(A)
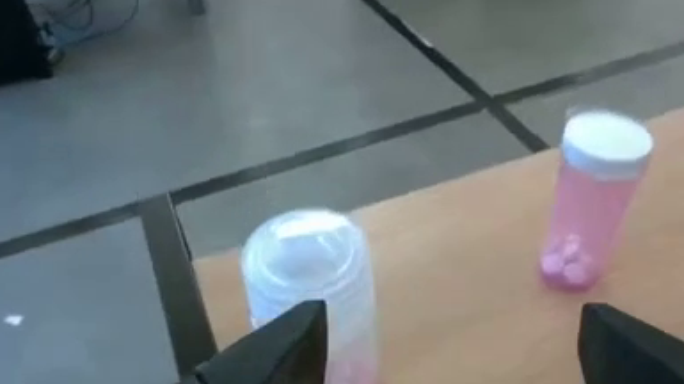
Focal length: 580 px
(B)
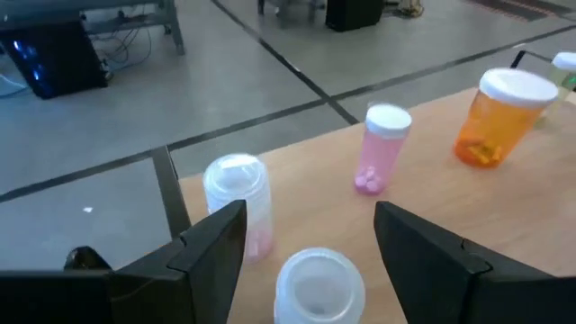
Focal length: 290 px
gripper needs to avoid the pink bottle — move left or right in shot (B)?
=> left
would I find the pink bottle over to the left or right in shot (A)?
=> right
